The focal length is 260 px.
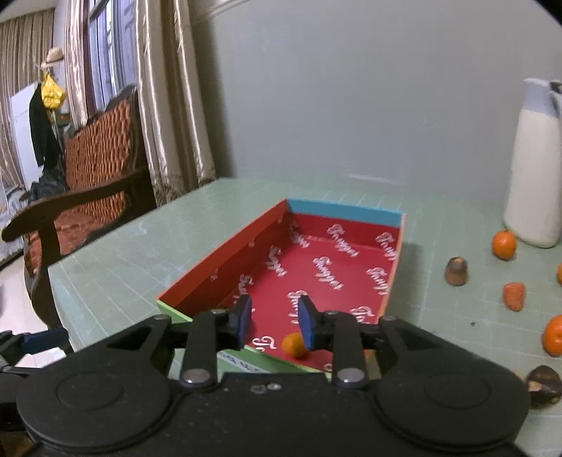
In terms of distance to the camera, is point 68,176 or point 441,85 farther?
point 68,176

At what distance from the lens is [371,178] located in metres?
0.54

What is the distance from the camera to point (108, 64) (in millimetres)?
1375

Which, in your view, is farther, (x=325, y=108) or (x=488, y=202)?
(x=325, y=108)

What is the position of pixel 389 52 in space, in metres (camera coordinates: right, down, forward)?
(0.226, -0.371, 0.386)

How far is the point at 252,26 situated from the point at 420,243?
0.65 m

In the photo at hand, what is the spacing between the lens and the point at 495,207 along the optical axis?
38.8 centimetres

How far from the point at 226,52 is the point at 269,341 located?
2.412ft

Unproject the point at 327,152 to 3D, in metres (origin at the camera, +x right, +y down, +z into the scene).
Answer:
(0.121, -0.202, 0.579)

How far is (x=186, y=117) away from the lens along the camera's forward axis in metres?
0.69

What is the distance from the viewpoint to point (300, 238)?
373 millimetres

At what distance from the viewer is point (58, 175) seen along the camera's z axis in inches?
61.67

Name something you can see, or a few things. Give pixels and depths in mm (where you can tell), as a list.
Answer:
- open box (225, 262): 272 mm
- green checked worktop (116, 267): 352 mm
- white bottle (536, 176)
- small orange fruit (294, 345): 192 mm
- wooden armchair (98, 169): 1004 mm

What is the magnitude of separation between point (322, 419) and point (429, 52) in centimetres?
56.7

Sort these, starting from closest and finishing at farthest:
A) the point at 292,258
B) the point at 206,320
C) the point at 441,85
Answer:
the point at 206,320, the point at 292,258, the point at 441,85

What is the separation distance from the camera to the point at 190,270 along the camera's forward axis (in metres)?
0.23

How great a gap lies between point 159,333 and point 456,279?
292mm

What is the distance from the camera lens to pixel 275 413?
0.04 metres
